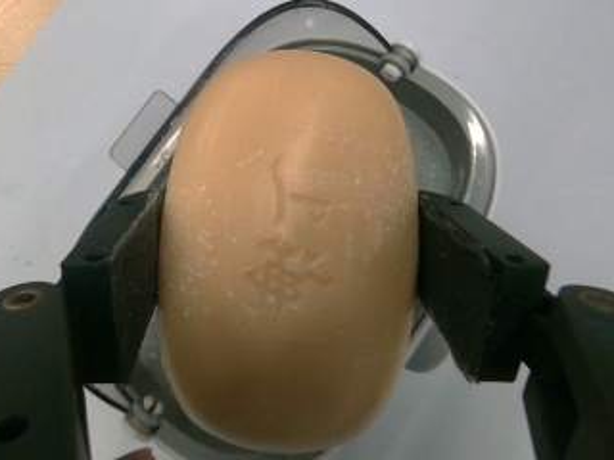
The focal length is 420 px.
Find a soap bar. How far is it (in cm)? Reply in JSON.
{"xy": [288, 265], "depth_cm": 7.7}
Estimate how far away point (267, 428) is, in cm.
8.2
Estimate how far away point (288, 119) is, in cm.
8.2
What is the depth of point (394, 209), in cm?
8.5
